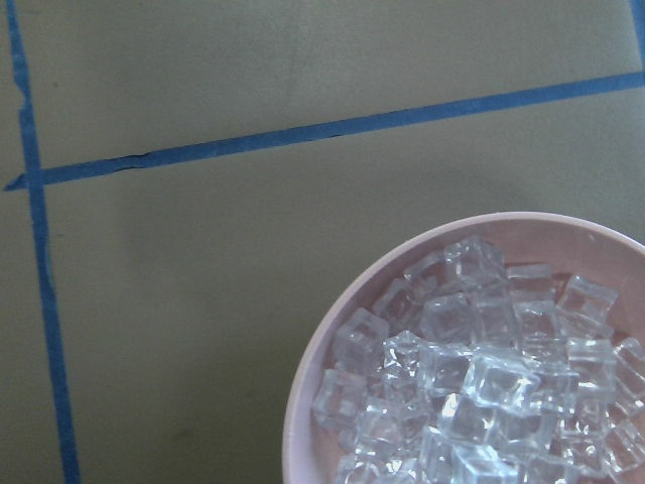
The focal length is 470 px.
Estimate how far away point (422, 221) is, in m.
0.30
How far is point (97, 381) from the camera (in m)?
0.29
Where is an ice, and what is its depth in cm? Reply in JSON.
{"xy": [357, 347], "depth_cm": 24.7}
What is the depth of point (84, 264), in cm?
29.2
